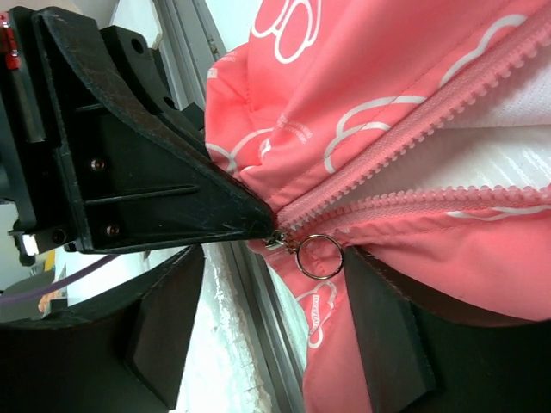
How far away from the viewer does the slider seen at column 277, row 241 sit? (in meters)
approximately 0.143 metres

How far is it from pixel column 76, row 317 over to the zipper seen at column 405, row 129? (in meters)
approximately 0.103 metres

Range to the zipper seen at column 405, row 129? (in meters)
approximately 0.106 metres

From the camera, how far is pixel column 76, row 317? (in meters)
approximately 0.073 metres

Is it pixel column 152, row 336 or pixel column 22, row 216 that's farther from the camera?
pixel column 22, row 216

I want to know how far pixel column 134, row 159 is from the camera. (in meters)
approximately 0.138 metres

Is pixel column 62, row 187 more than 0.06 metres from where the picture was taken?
yes

